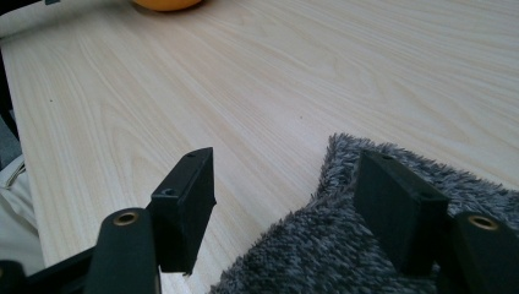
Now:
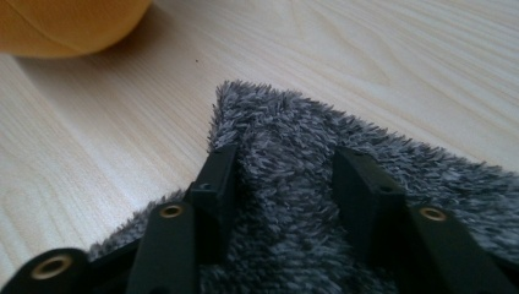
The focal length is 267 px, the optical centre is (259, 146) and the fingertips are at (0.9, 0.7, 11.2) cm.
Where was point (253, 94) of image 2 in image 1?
[357, 143]
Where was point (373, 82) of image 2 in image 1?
[454, 140]
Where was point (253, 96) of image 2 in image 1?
[357, 144]
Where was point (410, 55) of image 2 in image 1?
[487, 119]
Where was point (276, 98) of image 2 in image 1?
[375, 147]
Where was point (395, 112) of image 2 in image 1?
[478, 165]
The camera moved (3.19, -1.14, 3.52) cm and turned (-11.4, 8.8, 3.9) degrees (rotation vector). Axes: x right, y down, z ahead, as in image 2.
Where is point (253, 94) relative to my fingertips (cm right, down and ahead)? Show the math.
In image 1: (357, 143)
Lens distortion: small
With the camera's turn undone = (357, 143) rotated by (11.4, -8.8, -3.9) degrees = (312, 85)
Disparity in x = 312 - 253 = 59 px
Pixels from centre = 312 - 259 = 53 px
Depth = (focal length * move right - pixels from centre * move ahead) / disparity = (267 * 3.19 - 53 * 3.52) / 59 = (851.73 - 186.56) / 59 = 665.17 / 59 = 11.3 cm
Right of the camera = (x - centre x) * depth / focal length = (253 - 259) * 11.3 / 267 = -0.3 cm
Down from the camera = (y - centre y) * depth / focal length = (94 - 146) * 11.3 / 267 = -2.2 cm
Offset = (right, down, depth) - fingertips = (-0.3, -2.2, 11.3) - (0.9, 0.7, 11.2) = (-1.2, -2.9, 0.1) cm
Would the fingertips close on that exact spot? no
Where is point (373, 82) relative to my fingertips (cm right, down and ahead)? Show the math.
In image 1: (454, 140)
Lens distortion: small
With the camera's turn undone = (454, 140) rotated by (11.4, -8.8, -3.9) degrees = (399, 78)
Disparity in x = 399 - 373 = 26 px
Pixels from centre = 399 - 259 = 140 px
Depth = (focal length * move right - pixels from centre * move ahead) / disparity = (267 * 3.19 - 140 * 3.52) / 26 = (851.73 - 492.8) / 26 = 358.93 / 26 = 13.8 cm
Right of the camera = (x - centre x) * depth / focal length = (373 - 259) * 13.8 / 267 = 5.9 cm
Down from the camera = (y - centre y) * depth / focal length = (82 - 146) * 13.8 / 267 = -3.3 cm
Offset = (right, down, depth) - fingertips = (5.9, -3.3, 13.8) - (0.9, 0.7, 11.2) = (5.0, -4.0, 2.6) cm
Would the fingertips close on that exact spot? no
